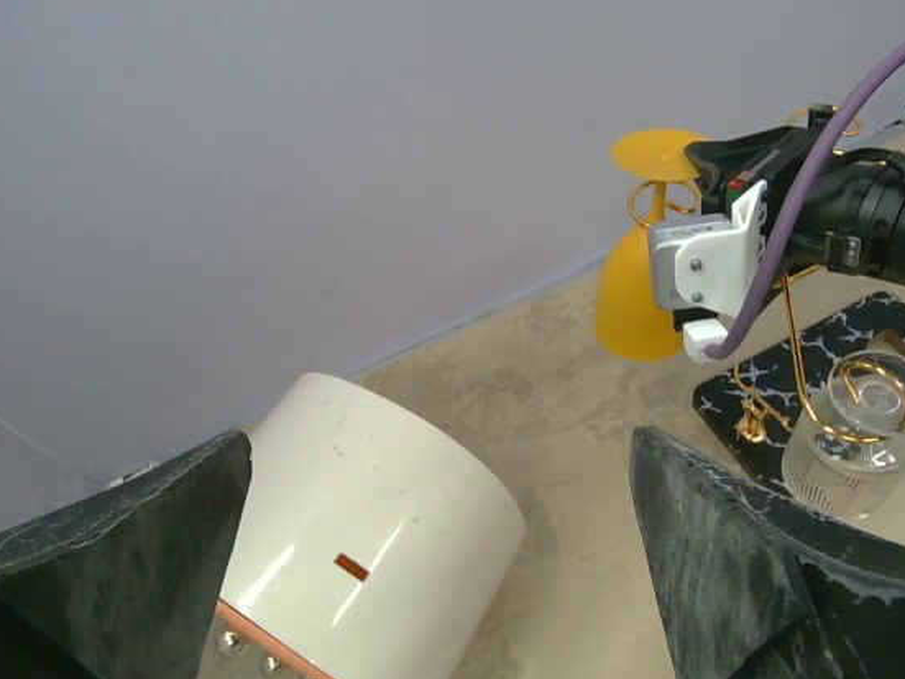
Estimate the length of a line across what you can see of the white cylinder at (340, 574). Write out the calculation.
Physical size ≈ 17.0 cm
Opposite edges: (292, 667), (422, 420)
Apparent size = sqrt((422 - 292)^2 + (667 - 420)^2) = 279 px
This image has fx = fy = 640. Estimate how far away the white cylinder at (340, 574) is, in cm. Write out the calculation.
Distance = focal length * physical size / apparent size = 640 * 17.0 / 279 = 39.0 cm
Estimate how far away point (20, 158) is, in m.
0.484
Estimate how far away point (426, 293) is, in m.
0.759
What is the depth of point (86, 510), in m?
0.095
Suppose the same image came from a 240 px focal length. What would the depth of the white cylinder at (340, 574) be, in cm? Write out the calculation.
Distance = focal length * physical size / apparent size = 240 * 17.0 / 279 = 14.6 cm
